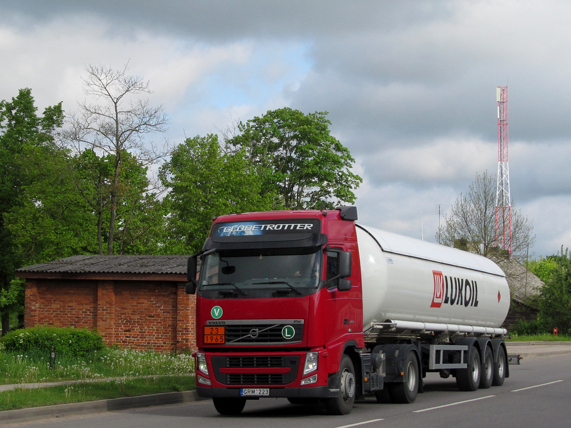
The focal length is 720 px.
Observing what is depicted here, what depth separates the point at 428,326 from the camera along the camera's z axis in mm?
16020

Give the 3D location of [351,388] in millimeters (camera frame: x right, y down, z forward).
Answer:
(1136, 3028, 12605)

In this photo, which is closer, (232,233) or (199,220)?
(232,233)

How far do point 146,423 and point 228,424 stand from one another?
1.33 metres

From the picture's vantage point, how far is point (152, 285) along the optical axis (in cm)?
2326

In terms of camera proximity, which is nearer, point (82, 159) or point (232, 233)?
point (232, 233)

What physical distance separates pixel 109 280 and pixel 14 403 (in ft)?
37.7

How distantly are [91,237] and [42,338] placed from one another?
23528 millimetres

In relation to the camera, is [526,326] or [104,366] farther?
[526,326]

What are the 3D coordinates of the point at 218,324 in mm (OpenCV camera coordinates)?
(-1107, 1837, 11993)

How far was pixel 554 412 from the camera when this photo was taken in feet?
41.8

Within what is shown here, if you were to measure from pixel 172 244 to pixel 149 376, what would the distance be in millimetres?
23199

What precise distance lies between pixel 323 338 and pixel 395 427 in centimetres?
184

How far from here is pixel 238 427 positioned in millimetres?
10879

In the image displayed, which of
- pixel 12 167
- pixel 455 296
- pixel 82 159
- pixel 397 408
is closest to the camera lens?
pixel 397 408

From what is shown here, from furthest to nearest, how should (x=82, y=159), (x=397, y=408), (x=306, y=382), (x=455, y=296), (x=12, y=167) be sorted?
(x=12, y=167) > (x=82, y=159) > (x=455, y=296) > (x=397, y=408) > (x=306, y=382)

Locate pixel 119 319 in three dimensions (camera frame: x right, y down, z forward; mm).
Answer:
(-5398, 3434, 23464)

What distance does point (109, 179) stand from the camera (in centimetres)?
3550

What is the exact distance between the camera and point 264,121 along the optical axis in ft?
180

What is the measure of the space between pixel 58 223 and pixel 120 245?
4.71 meters

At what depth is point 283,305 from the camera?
11693 mm

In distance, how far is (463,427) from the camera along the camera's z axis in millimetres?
10802

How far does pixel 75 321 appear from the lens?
23.8 m
